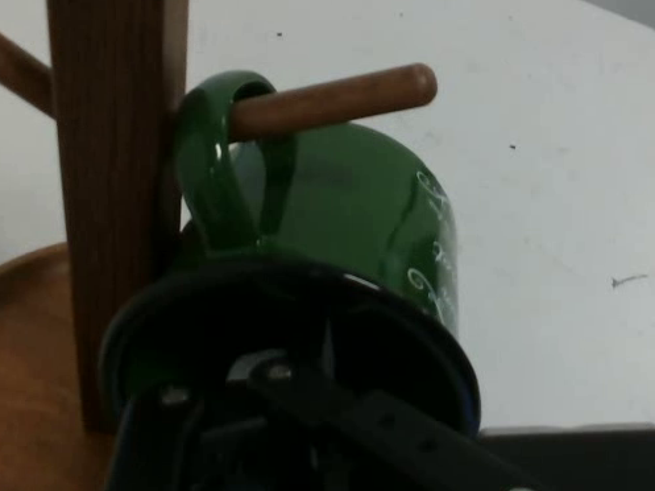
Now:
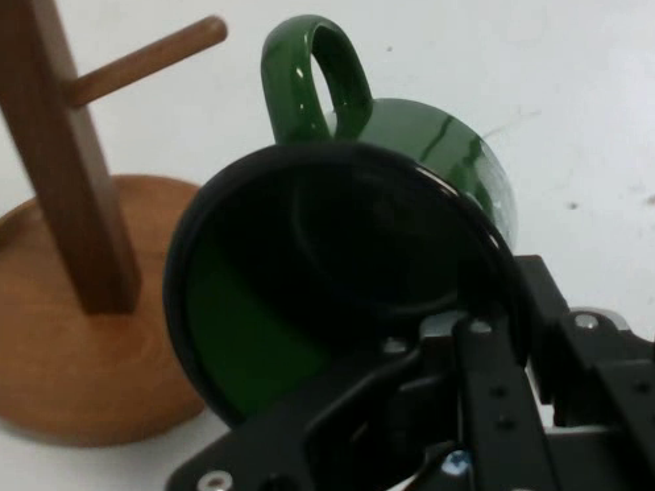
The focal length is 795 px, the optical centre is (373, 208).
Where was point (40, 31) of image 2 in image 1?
[161, 28]
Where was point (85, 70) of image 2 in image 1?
hidden
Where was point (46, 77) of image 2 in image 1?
[148, 100]
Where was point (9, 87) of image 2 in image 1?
[87, 104]
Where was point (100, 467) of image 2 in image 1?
out of view
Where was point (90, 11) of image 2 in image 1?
hidden
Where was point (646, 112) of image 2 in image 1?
out of view
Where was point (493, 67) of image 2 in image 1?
[633, 198]
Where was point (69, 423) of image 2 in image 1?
out of view
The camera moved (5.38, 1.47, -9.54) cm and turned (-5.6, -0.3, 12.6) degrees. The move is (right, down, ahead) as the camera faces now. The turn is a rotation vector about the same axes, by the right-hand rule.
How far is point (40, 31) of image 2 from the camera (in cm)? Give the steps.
Same point in image 1: (161, 28)
Lens distortion: small
Without the rotation = (161, 28) rotated by (5.6, 0.3, -12.6) degrees = (117, -3)
Disparity in x = 117 - 40 = 77 px
Pixels from centre = 117 - 373 = -256 px
Depth = (focal length * move right - pixels from centre * move ahead) / disparity = (795 * 5.38 - (-256) * (-9.54)) / 77 = (4277.1 - 2442.24) / 77 = 1834.86 / 77 = 23.8 cm
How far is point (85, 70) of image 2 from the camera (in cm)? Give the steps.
Same point in image 1: hidden, so can't triangulate
Depth ~ 49.0 cm
